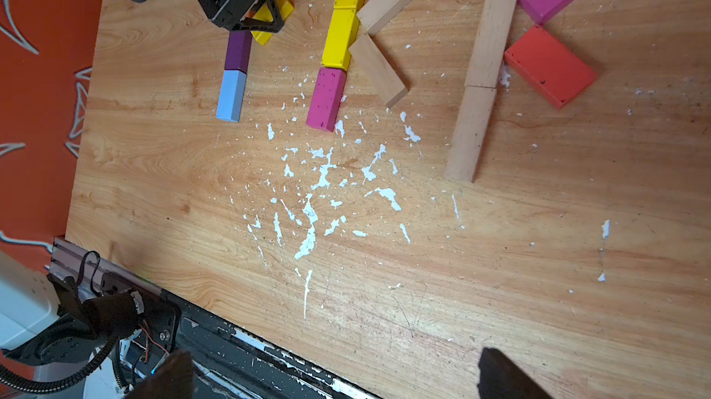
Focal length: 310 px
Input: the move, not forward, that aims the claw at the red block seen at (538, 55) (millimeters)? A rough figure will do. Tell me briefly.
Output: 157 millimetres right and 71 millimetres up in the gripper's frame.
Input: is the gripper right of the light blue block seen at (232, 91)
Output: Yes.
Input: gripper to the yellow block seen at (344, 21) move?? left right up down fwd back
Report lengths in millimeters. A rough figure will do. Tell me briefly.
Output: Estimate: 4 millimetres right, 96 millimetres up and 308 millimetres forward.
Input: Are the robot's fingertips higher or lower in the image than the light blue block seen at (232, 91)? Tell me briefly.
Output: In the image, the robot's fingertips appear lower than the light blue block seen at (232, 91).
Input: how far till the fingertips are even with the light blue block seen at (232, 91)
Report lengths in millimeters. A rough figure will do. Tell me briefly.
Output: Close to 349 millimetres.
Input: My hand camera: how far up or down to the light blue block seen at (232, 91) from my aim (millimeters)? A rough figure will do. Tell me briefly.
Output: 22 millimetres up relative to the gripper axis.
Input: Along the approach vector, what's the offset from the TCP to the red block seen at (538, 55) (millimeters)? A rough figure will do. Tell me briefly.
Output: Close to 201 millimetres.
